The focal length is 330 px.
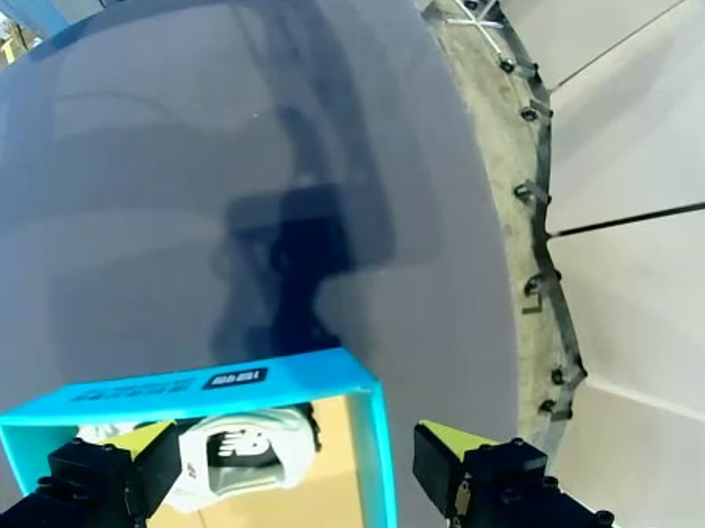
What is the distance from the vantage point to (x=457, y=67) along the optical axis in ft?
4.471

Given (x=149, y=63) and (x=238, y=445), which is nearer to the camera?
(x=238, y=445)

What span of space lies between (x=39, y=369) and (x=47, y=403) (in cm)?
13.6

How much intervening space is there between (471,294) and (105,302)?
17.48 inches

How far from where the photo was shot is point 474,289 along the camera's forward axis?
39.4 centimetres

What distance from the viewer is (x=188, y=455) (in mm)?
215

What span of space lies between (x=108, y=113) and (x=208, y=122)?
0.516 ft

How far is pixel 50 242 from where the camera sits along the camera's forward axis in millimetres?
296

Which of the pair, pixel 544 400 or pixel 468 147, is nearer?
pixel 468 147

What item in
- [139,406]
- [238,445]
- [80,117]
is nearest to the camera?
[139,406]

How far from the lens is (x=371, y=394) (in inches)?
8.61

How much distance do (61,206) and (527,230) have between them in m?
1.561

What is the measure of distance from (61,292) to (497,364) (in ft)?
1.881

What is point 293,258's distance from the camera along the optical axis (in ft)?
1.163

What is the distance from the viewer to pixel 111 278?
311 millimetres

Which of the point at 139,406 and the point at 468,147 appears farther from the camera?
the point at 468,147

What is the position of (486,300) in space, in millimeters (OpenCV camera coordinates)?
(173, 42, 396)

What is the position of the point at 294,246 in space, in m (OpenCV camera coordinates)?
(-0.062, -0.020, 0.356)

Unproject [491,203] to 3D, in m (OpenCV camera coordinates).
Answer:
(0.187, -0.083, 0.411)

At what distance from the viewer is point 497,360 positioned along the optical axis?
0.394m

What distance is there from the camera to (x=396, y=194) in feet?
1.262

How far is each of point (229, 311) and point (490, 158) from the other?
4.451ft

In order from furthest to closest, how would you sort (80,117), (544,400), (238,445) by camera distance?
1. (544,400)
2. (80,117)
3. (238,445)
